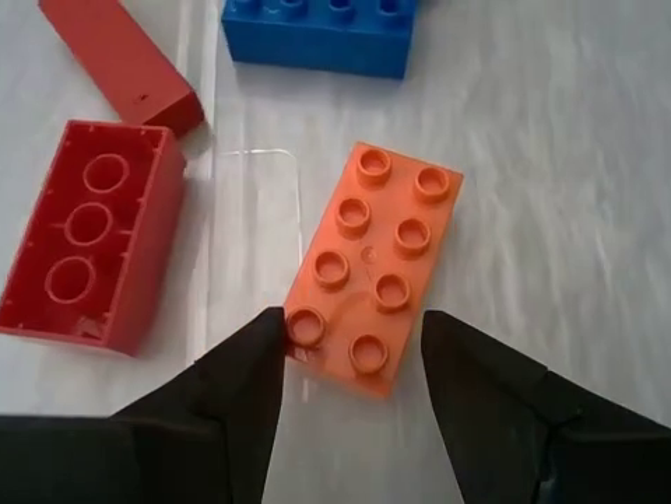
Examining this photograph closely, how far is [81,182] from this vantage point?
12.7 cm

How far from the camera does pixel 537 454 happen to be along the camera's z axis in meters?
0.062

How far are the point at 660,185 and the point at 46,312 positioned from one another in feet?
0.596

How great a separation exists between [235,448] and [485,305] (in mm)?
89

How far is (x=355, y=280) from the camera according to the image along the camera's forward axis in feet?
0.370

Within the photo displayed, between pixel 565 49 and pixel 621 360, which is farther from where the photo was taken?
pixel 565 49

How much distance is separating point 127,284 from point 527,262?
0.112 m

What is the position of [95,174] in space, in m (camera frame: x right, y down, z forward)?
(-0.069, -0.022, 0.125)

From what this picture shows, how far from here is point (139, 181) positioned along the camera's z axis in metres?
0.127

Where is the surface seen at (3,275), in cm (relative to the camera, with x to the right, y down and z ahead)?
(-10.4, 0.7, 13.3)

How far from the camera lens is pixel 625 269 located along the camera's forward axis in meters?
0.135

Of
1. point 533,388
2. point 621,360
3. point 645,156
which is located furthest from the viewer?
point 645,156

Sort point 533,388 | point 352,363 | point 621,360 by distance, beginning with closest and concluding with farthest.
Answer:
point 533,388
point 352,363
point 621,360

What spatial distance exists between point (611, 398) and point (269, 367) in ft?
0.310

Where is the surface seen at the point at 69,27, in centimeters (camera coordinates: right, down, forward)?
(-9.4, -7.9, 15.2)

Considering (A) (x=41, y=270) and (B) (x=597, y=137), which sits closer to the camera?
(A) (x=41, y=270)

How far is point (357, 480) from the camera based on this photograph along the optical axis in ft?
0.374

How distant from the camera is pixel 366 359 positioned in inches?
4.16

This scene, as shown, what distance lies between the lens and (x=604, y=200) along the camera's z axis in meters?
0.144

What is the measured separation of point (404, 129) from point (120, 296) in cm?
10.2

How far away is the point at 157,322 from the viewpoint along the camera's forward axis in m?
0.129

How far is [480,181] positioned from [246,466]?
111 millimetres

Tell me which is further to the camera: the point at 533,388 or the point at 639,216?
the point at 639,216
